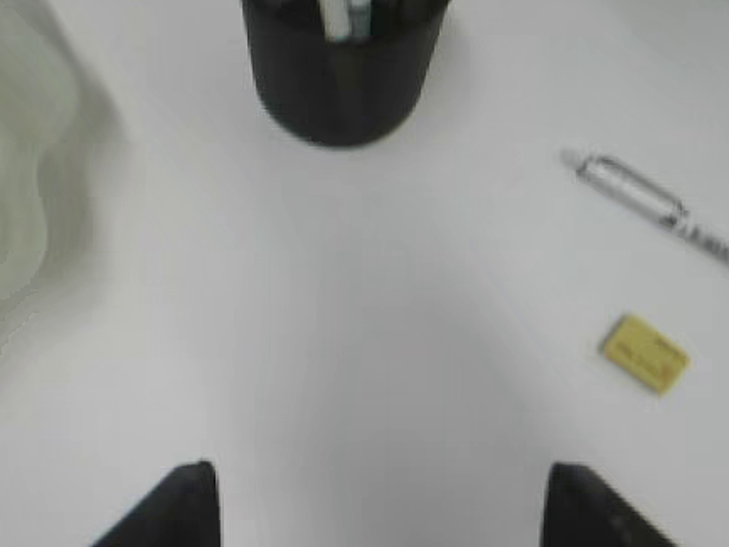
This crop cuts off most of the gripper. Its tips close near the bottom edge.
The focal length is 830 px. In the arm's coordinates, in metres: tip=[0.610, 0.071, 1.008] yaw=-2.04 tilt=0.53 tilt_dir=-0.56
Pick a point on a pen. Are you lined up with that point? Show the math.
Pen: at (600, 170)
Going straight down, the gripper lands at: (341, 471)
Error right in the picture ≈ 0.113 m
Error up in the picture ≈ 0.133 m
Picture right, in the arm's axes = (cos(yaw), sin(yaw)) = (cos(-2.04), sin(-2.04)) = (-0.452, -0.892)
Picture up, in the arm's axes = (-sin(yaw), cos(yaw)) = (0.892, -0.452)
Move = error right × picture right + error up × picture up = 0.113 × (-0.452, -0.892) + 0.133 × (0.892, -0.452) = (0.068, -0.161) m
Goal = tip + move = (0.610, 0.071) + (0.068, -0.161) = (0.678, -0.090) m
Distance to move = √(0.068² + (-0.161)²) = 0.175 m
Lined up (within 0.02 m)? 0.175 ≥ 0.02, so no
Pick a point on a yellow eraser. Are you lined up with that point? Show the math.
Yellow eraser: at (637, 347)
Going straight down, the gripper lands at: (341, 471)
Error right in the picture ≈ 0.124 m
Error up in the picture ≈ 0.053 m
Picture right, in the arm's axes = (cos(yaw), sin(yaw)) = (cos(-2.04), sin(-2.04)) = (-0.452, -0.892)
Picture up, in the arm's axes = (-sin(yaw), cos(yaw)) = (0.892, -0.452)
Move = error right × picture right + error up × picture up = 0.124 × (-0.452, -0.892) + 0.053 × (0.892, -0.452) = (-0.009, -0.135) m
Goal = tip + move = (0.610, 0.071) + (-0.009, -0.135) = (0.601, -0.064) m
Distance to move = √((-0.009)² + (-0.135)²) = 0.135 m
Lined up (within 0.02 m)? 0.135 ≥ 0.02, so no
